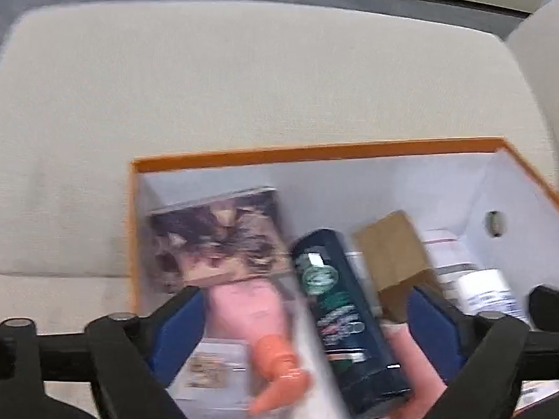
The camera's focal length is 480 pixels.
1. Would the dark blue bottle make it through a 20 millimetres-wide passage? Answer yes or no.
No.
2. Please tell me the depth of the dark blue bottle as seen from the camera. Give it in mm. Tell me briefly.
268 millimetres from the camera.
